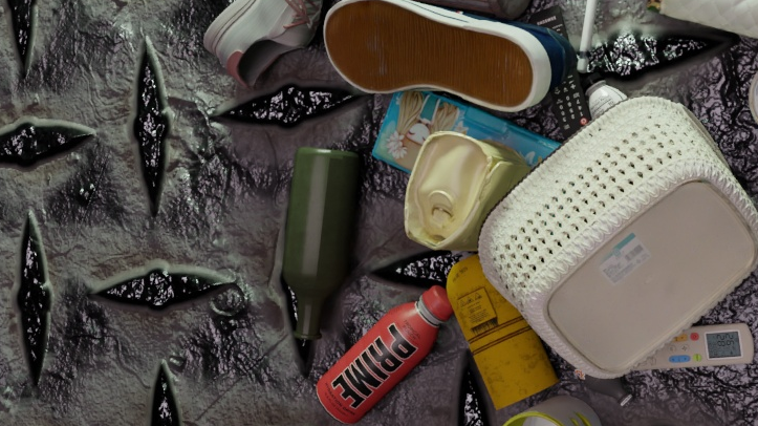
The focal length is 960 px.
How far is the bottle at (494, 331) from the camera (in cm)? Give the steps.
Edges: (466, 256), (528, 397)
Real span: about 15.7 cm
Apparent span = sqrt((528 - 466)^2 + (397 - 256)^2) = 154 px
Distance = focal length * real span / apparent span = 960 * 15.7 / 154 = 97.9 cm
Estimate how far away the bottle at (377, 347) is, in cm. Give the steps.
Edges: (326, 411), (446, 293)
Real span: about 17.9 cm
Apparent span = sqrt((446 - 326)^2 + (411 - 293)^2) = 168 px
Distance = focal length * real span / apparent span = 960 * 17.9 / 168 = 102.3 cm
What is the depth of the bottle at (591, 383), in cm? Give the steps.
Edges: (548, 356), (633, 395)
Real span: about 9.3 cm
Apparent span = sqrt((633 - 548)^2 + (395 - 356)^2) = 94 px
Distance = focal length * real span / apparent span = 960 * 9.3 / 94 = 95.0 cm
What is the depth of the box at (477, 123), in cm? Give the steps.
Edges: (389, 102), (549, 155)
Real span: about 17.8 cm
Apparent span = sqrt((549 - 389)^2 + (155 - 102)^2) = 169 px
Distance = focal length * real span / apparent span = 960 * 17.8 / 169 = 101.1 cm
